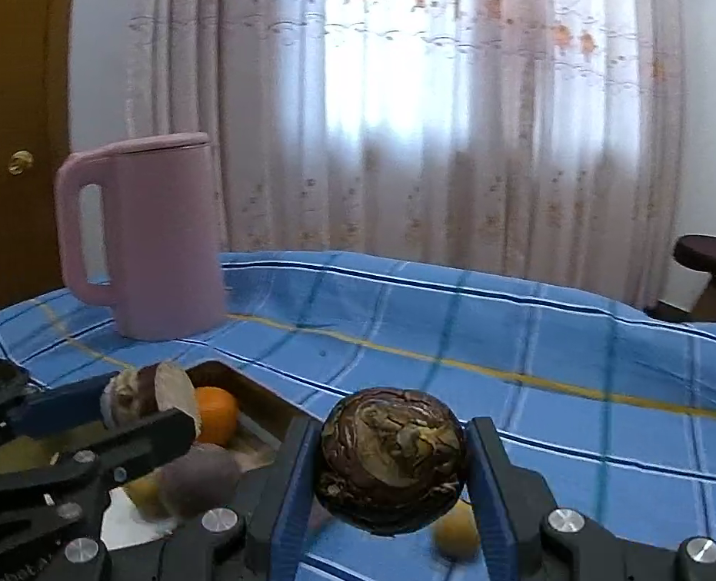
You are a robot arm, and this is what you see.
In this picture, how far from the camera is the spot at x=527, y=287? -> 43.7 centimeters.
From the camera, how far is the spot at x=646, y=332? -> 35.4 centimeters.
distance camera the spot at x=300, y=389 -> 38.6 centimeters.
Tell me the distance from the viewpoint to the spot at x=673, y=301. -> 212.3 centimeters.
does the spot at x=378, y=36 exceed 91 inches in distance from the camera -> Nope.
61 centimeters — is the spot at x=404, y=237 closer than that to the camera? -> Nope.
